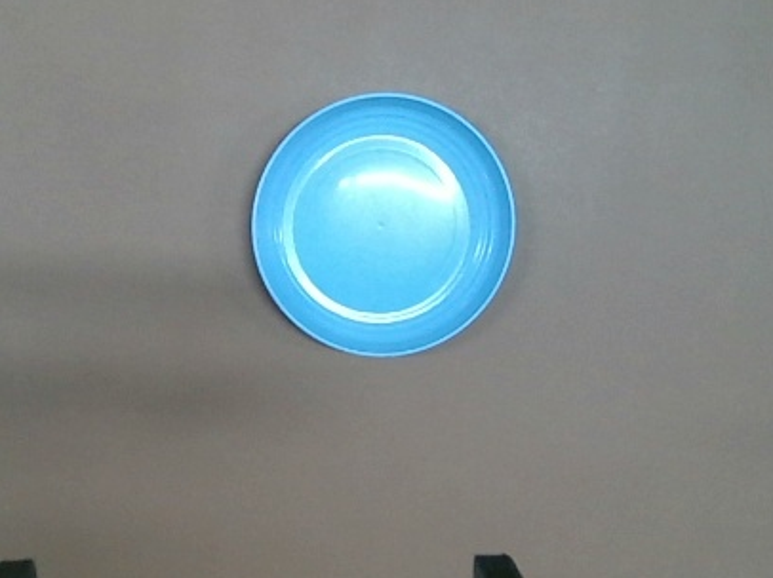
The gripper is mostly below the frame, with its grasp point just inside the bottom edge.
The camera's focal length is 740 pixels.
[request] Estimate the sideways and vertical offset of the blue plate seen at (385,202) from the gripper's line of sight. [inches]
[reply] right: 3.0, up: 3.4
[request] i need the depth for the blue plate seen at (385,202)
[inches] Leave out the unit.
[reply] 22.4
